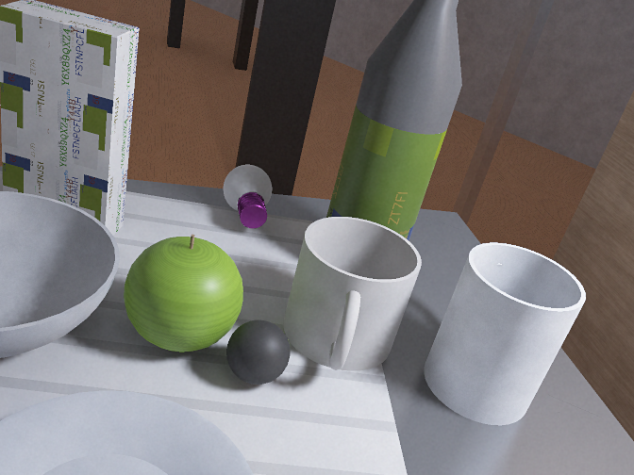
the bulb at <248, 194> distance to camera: 23.5 inches
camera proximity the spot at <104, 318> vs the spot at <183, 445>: the spot at <183, 445>
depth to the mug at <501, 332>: 16.5 inches
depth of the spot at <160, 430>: 14.6 inches
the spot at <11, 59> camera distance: 18.5 inches
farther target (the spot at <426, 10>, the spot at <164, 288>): the spot at <426, 10>
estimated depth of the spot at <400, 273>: 19.6 inches
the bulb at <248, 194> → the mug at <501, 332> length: 10.8 inches
